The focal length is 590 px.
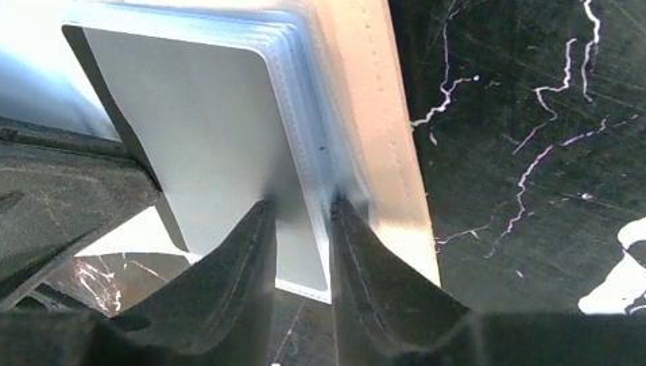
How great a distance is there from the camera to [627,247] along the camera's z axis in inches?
5.06

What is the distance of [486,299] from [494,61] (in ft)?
0.256

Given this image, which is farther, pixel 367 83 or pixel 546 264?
pixel 546 264

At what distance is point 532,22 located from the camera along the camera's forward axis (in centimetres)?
9.8

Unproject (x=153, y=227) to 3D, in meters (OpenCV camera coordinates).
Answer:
(-0.056, 0.014, 0.192)

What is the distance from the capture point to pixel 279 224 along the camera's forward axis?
0.156m

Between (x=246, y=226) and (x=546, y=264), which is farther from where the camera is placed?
(x=546, y=264)

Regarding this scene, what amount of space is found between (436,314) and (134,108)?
0.314ft

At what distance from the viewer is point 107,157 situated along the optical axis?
15.8 centimetres

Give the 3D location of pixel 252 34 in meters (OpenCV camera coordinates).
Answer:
(-0.013, -0.028, 0.110)

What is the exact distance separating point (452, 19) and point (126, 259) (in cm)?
17.8

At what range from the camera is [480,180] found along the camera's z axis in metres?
0.130

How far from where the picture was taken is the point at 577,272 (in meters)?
0.140

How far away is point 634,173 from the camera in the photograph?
0.113m

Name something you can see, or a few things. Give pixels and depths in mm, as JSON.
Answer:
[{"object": "thin pale silvery-blue credit card", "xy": [201, 127], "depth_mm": 137}, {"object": "black white-veined marble-look tabletop", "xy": [612, 6], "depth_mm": 91}]

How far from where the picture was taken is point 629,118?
10.5cm

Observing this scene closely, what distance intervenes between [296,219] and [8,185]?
0.232 ft
